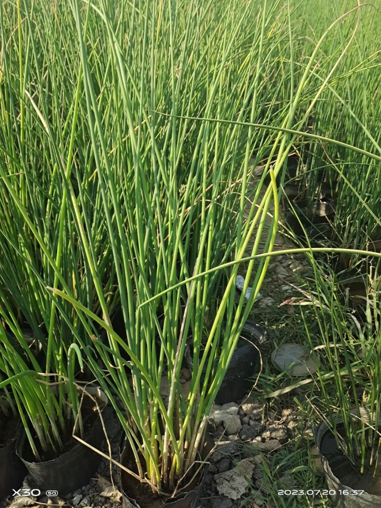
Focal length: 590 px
[request] Determine whether the black plastic nursery pot at 69,461 is narrower than 7.1cm. True or false?
[reply] False
[request] What's the camera's distance to the black plastic nursery pot at 69,461, in cm?
[reply] 96.2cm
[request] How long is the black pot rim at 65,453 please, in cm?
[reply] 17.4cm
[request] Estimate the distance that separates the black pot rim at 65,453 and the black plastic nursery pot at 69,461. Give it in cm.
[reply] 1.7cm
